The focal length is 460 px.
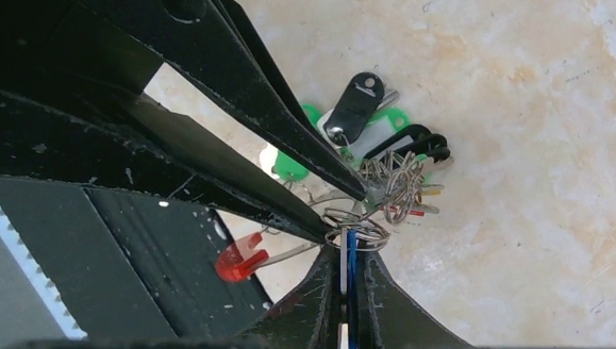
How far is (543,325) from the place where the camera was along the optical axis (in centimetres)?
27.9

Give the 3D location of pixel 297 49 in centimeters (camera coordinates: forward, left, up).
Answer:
(28.9, 0.6, 7.7)

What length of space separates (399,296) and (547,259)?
0.23m

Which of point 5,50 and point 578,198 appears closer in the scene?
point 5,50

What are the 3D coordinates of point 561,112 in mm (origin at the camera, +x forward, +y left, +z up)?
(267, -156, 39)

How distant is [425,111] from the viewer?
280 millimetres

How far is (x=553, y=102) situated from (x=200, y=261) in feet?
0.81

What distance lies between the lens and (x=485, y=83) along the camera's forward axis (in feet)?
0.90

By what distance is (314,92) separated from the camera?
0.29 metres

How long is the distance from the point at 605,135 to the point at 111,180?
0.907ft

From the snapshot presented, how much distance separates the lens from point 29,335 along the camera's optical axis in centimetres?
32.8

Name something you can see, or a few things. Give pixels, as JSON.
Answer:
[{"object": "blue key", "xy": [352, 295]}, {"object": "keyring", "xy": [237, 262]}]

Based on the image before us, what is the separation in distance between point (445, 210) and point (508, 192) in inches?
1.61

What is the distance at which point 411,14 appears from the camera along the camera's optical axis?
0.28 metres

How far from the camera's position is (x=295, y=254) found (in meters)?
0.29

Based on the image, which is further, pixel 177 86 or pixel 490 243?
pixel 177 86

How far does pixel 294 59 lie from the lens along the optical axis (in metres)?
0.29
